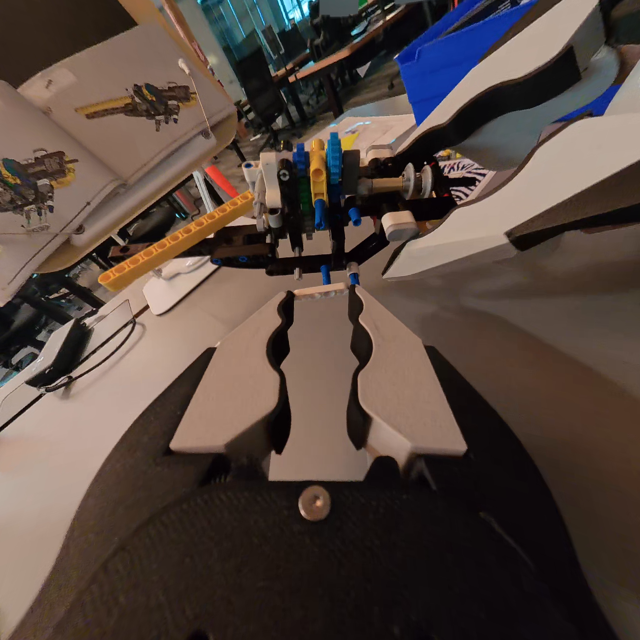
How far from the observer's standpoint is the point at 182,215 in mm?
3726

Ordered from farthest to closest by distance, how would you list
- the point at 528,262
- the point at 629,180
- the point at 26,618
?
the point at 528,262, the point at 629,180, the point at 26,618

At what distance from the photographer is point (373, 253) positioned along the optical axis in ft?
0.525

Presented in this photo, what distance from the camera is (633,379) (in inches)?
5.04

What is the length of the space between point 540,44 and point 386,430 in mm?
154

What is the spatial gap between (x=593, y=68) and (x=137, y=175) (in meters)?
0.377

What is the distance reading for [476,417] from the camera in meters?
0.071

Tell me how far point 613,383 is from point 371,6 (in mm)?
5040

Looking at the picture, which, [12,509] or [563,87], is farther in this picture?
[12,509]

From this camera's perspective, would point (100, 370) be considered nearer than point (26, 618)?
No

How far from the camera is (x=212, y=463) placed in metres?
0.060

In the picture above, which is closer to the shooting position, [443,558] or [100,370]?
[443,558]

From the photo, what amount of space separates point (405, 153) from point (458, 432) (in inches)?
5.81

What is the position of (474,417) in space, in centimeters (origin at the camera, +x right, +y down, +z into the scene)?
(4.1, 2.6, 7.1)

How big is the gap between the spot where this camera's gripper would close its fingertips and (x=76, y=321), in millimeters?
568

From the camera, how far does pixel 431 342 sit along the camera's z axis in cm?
18.5

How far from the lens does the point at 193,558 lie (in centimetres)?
4.3

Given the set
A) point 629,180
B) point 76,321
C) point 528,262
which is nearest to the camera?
point 629,180

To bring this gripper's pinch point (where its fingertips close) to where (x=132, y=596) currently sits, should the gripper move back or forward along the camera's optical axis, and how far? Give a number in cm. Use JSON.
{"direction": "back", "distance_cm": 11.3}

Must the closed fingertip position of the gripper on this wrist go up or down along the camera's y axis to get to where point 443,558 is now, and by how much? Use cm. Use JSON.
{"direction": "down", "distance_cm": 5.3}

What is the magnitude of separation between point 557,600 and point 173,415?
0.082m

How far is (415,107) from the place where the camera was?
13.89 inches

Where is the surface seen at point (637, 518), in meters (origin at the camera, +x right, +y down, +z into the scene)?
(0.121, 0.075, 0.102)

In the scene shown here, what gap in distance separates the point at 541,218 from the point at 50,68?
461 mm

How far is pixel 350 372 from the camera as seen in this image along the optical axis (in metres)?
0.198

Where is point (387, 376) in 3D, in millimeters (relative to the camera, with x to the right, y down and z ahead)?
(21, 17, 83)

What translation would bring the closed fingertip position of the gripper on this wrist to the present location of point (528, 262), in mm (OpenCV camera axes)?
(148, -27, 39)
